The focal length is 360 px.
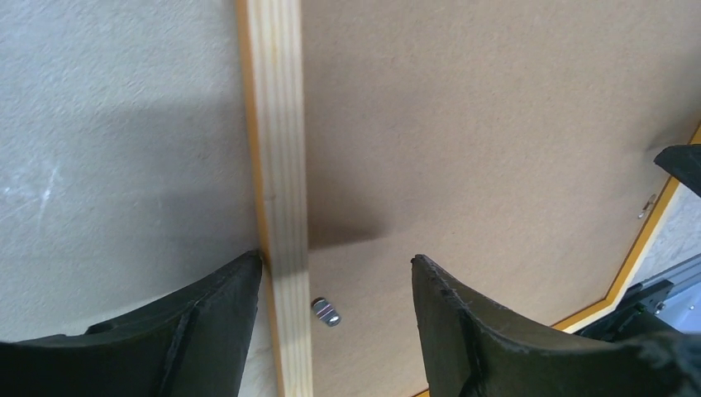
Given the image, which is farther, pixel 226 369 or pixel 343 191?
pixel 343 191

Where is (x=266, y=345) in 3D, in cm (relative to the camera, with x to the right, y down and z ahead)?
(-4.4, 7.1, 17.5)

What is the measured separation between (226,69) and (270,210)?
50mm

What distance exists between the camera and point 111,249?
0.121 meters

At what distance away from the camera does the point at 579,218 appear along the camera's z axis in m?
0.261

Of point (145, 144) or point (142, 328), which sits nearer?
point (142, 328)

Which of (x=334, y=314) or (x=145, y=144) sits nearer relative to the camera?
(x=145, y=144)

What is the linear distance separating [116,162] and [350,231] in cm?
9.3

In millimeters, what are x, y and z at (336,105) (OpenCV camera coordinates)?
(-7, -35, 130)

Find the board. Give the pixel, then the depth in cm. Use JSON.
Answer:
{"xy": [479, 124], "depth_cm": 17.0}

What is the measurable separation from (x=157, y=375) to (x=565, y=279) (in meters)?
0.321

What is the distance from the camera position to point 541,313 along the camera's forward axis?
0.314 metres

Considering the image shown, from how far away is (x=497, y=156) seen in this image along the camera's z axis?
7.34 inches

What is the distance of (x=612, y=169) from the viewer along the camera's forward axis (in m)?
0.248

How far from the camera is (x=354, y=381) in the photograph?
22.2cm

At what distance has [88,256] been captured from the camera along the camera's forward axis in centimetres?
11.9

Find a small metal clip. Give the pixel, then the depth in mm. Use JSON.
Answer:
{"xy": [326, 313], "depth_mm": 178}

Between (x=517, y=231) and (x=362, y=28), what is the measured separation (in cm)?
16.9

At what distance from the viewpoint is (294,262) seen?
0.481ft
